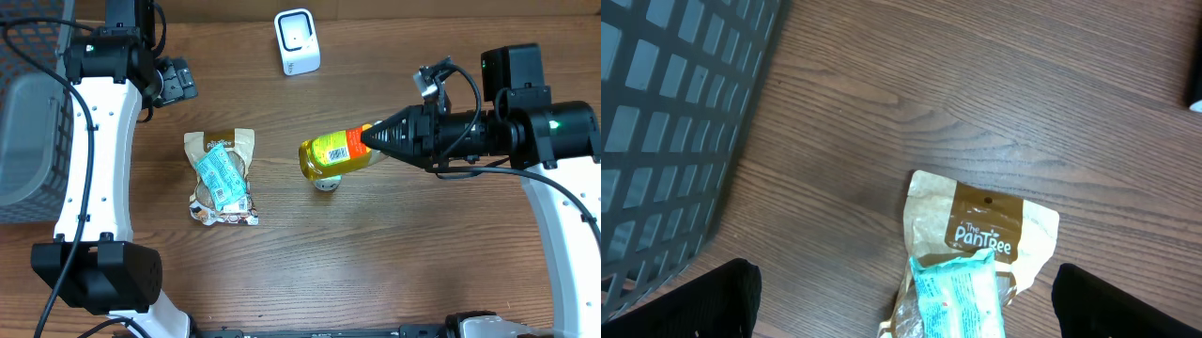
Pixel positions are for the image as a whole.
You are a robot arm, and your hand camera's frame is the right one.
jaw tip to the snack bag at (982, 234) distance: 201 millimeters.
